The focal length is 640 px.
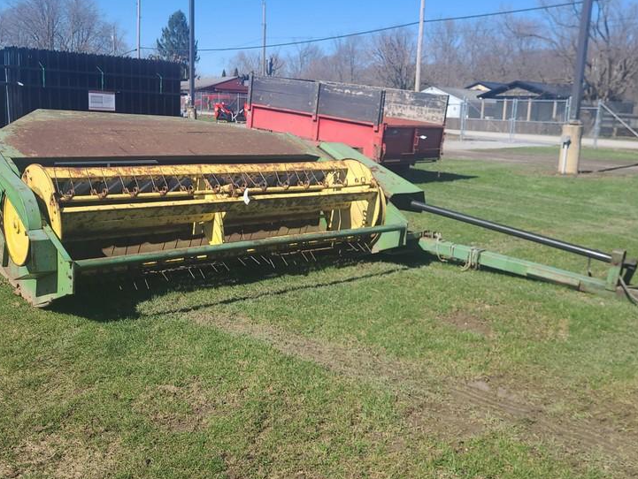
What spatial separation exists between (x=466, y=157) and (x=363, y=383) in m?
17.9

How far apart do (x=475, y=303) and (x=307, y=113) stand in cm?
791

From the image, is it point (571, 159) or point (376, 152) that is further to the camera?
point (571, 159)

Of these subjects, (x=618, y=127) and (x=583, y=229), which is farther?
(x=618, y=127)

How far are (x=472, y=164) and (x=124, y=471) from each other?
16262mm

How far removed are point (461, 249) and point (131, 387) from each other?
140 inches

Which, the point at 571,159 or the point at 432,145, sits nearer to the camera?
the point at 432,145

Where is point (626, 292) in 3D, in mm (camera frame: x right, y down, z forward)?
(2569, 447, 5339)

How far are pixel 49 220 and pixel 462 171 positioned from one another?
13.0 m

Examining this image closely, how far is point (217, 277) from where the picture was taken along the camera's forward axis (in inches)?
221

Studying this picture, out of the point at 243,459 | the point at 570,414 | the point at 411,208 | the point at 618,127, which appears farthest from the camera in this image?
the point at 618,127

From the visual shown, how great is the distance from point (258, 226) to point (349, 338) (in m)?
1.98

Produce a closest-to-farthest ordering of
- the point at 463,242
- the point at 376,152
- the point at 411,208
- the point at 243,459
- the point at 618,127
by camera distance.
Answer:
the point at 243,459
the point at 411,208
the point at 463,242
the point at 376,152
the point at 618,127

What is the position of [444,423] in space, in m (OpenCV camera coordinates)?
(0.68, 0.99, 3.46)

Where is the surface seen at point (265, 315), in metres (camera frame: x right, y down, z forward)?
(-0.40, 0.57, 4.85)

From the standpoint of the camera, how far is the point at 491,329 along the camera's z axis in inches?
192

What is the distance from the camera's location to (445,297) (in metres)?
5.51

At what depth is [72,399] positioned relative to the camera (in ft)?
11.5

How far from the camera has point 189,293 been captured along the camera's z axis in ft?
17.1

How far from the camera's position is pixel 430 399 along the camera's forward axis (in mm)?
3727

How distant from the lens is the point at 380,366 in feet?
13.5

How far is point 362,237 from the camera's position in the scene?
6298 mm

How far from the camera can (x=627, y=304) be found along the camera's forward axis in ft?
18.0
